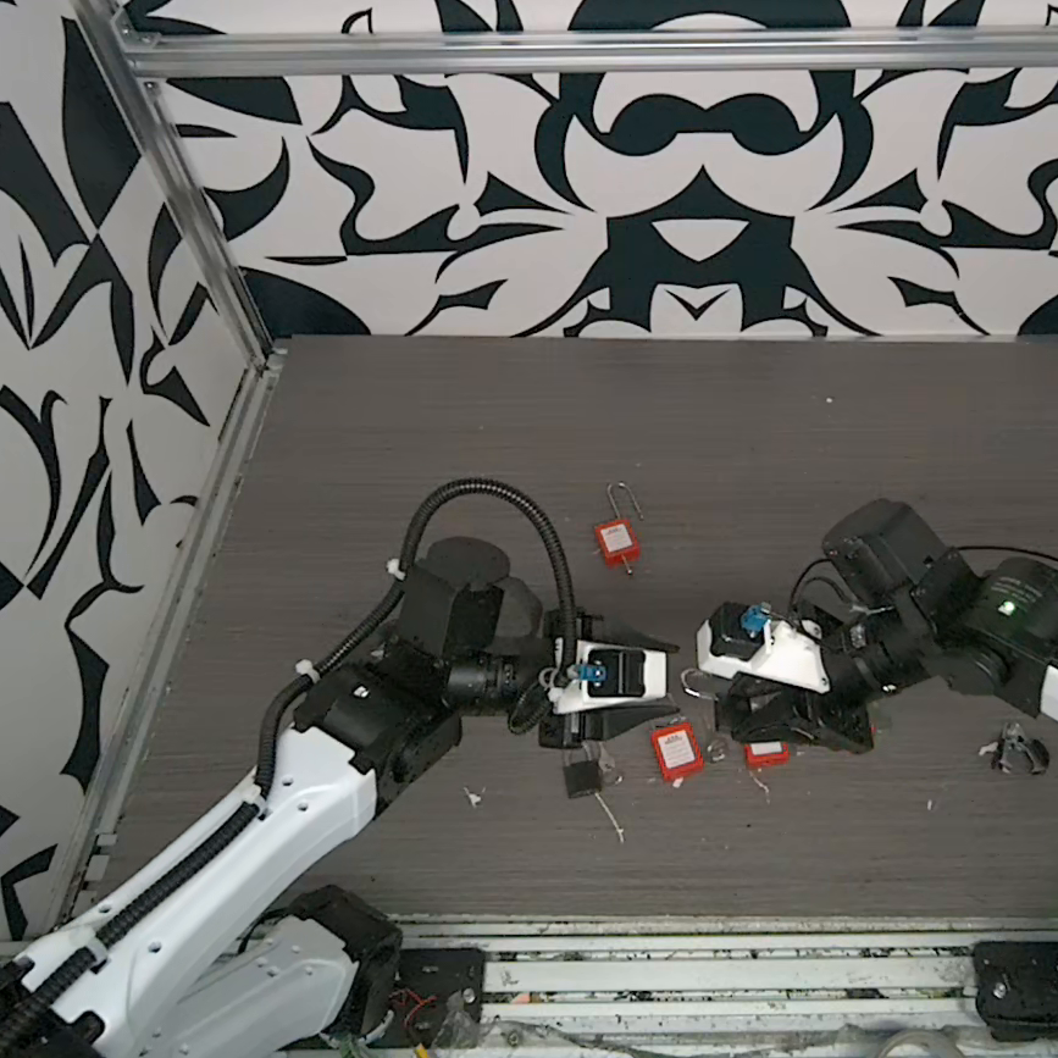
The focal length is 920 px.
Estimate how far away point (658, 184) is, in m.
1.116
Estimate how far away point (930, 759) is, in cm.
88.4
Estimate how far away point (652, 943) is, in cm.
78.5
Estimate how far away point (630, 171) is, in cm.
109.7
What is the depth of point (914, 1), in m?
0.948
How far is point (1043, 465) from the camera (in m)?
1.141
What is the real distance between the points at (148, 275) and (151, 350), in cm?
8.5
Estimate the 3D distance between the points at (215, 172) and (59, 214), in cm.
21.5
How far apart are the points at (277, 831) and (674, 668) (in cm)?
25.7
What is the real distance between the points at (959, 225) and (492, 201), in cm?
58.1
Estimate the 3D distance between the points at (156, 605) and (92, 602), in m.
0.122
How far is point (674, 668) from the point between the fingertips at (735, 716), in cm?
13.1
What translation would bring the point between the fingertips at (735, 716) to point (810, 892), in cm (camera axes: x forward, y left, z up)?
8.4, -7.3, -18.0
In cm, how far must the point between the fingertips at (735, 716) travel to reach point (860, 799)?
22.0
